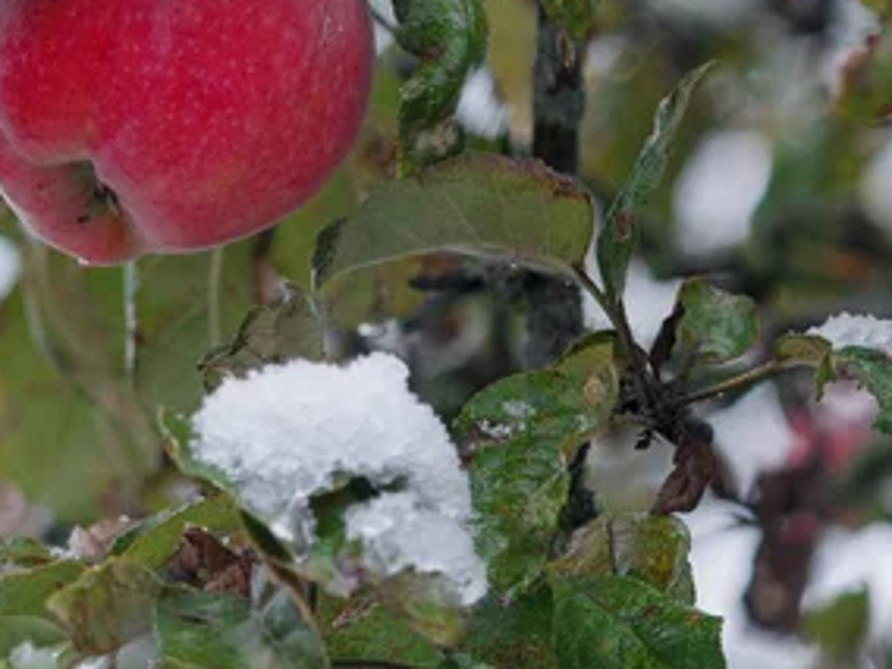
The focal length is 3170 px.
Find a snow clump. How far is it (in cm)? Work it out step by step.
Pixel: (343, 447)
Edges: (215, 391), (482, 563)
Apparent span = √((482 − 215)² + (563 − 391)²) = 318 px
Real span ≈ 5.4 cm
Distance = focal length × real span ÷ apparent span = 3170 × 5.4 ÷ 318 = 53.8 cm
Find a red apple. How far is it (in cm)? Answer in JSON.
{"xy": [171, 76], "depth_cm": 57.7}
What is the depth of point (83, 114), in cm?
58.0
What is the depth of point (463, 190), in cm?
58.8
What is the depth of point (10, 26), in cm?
58.3
